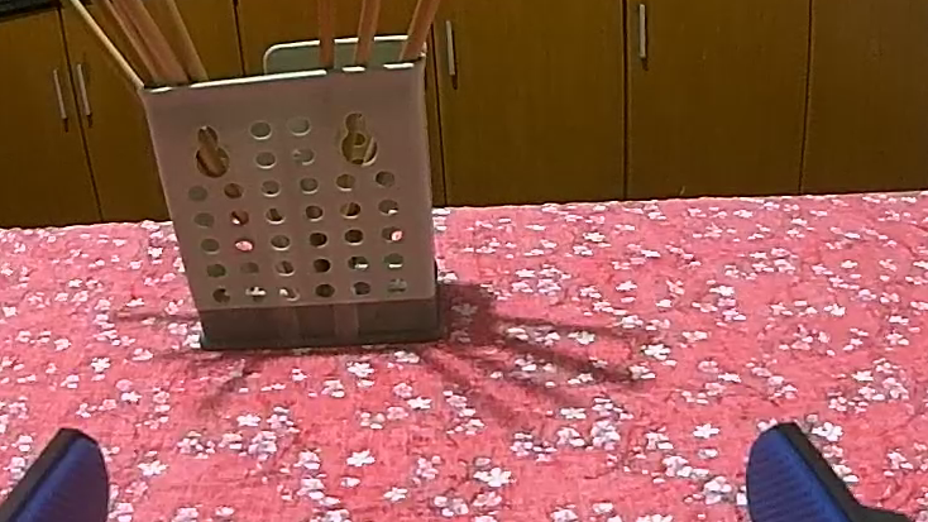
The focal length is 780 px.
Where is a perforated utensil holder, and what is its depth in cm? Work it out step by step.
Location: (295, 181)
Opposite edges: (173, 219), (430, 200)
Apparent size = sqrt((430 - 173)^2 + (219 - 200)^2) = 258 px
Physical size ≈ 12.7 cm
Depth = focal length * physical size / apparent size = 780 * 12.7 / 258 = 38.4 cm
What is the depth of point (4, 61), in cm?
145.8
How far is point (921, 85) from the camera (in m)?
1.50
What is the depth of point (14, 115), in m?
1.51
